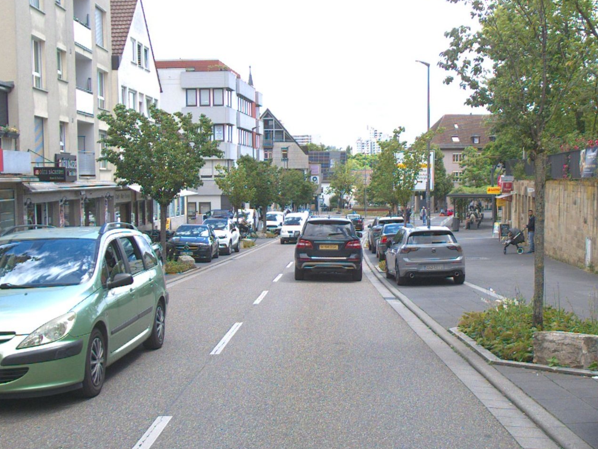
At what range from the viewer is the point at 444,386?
735 centimetres

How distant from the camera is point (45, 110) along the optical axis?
1139 inches

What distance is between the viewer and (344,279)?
22020 millimetres

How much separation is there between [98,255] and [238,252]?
3001cm

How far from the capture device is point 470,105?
1076 centimetres

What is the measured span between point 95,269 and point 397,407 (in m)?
3.70

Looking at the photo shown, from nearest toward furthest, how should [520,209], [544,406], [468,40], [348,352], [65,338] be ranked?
[544,406], [65,338], [348,352], [468,40], [520,209]

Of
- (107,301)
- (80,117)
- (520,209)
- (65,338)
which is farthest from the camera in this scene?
(520,209)

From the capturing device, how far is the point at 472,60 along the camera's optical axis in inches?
410

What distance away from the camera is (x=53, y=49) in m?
29.8

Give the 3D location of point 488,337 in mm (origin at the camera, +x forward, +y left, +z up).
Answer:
(9493, -2382, -1349)

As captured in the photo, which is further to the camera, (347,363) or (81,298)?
(347,363)

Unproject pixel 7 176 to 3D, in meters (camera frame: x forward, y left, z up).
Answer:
(24.57, 9.21, 1.45)

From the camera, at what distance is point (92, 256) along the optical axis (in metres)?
8.91

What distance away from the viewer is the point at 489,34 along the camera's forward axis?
408 inches

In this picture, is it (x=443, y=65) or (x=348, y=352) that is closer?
(x=348, y=352)

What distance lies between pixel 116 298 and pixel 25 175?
19.6 metres

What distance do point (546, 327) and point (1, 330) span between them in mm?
6638

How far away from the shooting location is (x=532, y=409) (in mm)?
6441

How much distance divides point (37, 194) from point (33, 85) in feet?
12.3

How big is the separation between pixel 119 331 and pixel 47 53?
2395 cm

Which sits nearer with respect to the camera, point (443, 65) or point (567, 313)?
point (443, 65)

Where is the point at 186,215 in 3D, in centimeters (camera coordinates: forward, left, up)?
(7027, 1026, 77)
